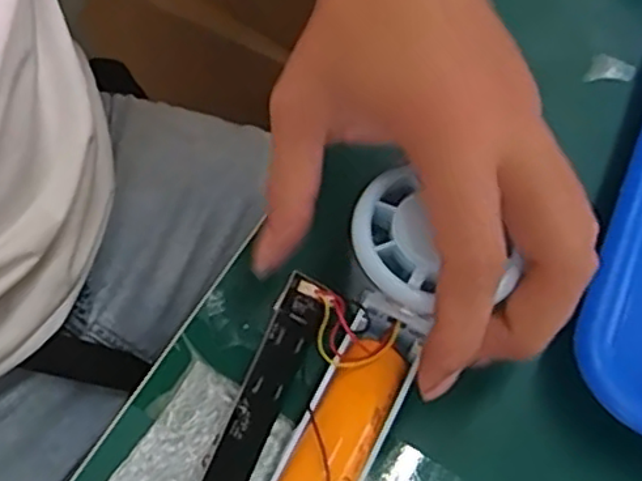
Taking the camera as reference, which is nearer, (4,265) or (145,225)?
(4,265)

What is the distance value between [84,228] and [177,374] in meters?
0.151

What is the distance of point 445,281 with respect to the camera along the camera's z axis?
0.765 feet

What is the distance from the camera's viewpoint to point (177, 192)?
0.470 metres

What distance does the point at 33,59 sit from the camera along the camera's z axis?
1.082 feet

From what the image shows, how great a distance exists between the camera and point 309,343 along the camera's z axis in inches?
10.41

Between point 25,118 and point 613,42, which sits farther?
point 613,42

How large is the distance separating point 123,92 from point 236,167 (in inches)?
4.54

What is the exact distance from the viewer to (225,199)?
0.476 metres

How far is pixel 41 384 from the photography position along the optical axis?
0.415 m

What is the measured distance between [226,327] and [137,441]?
5.8 centimetres

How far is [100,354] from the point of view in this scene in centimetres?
42.5

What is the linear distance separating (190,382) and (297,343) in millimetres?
49

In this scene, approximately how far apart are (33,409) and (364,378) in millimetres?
244

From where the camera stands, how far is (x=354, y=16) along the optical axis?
24.9 centimetres

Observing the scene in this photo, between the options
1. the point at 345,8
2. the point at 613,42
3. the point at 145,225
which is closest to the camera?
the point at 345,8

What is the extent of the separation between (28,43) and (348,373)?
8.31 inches

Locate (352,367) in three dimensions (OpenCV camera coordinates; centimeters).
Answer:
(0.9, 4.3, 25.5)

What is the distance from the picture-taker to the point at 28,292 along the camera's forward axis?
0.372 meters

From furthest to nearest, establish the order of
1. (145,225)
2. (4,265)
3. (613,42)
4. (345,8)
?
(145,225), (613,42), (4,265), (345,8)

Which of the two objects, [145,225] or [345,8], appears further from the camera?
[145,225]

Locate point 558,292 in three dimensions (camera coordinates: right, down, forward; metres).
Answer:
(0.070, 0.015, 0.239)

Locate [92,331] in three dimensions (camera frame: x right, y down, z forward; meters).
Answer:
(-0.140, 0.056, 0.434)
